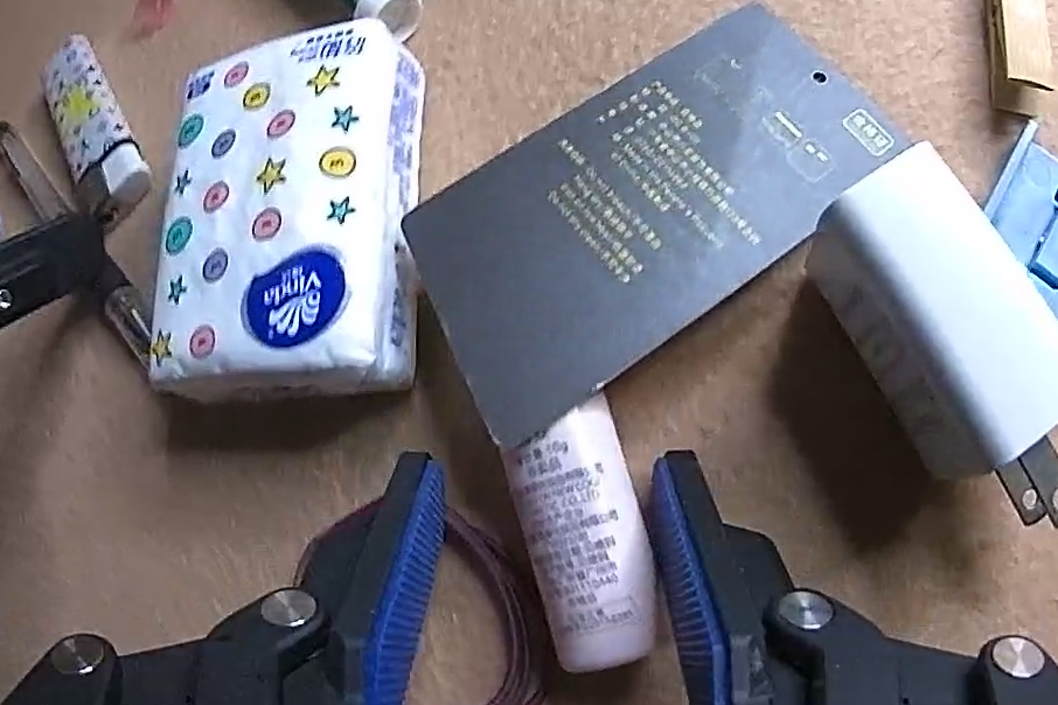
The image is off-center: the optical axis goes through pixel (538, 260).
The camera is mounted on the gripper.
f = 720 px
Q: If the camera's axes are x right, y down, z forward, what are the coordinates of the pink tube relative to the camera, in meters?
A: (0.006, 0.042, 0.108)
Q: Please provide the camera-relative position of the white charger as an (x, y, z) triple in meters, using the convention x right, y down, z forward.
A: (0.056, 0.005, 0.088)
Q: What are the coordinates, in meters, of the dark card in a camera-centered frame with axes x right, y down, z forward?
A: (0.019, -0.015, 0.133)
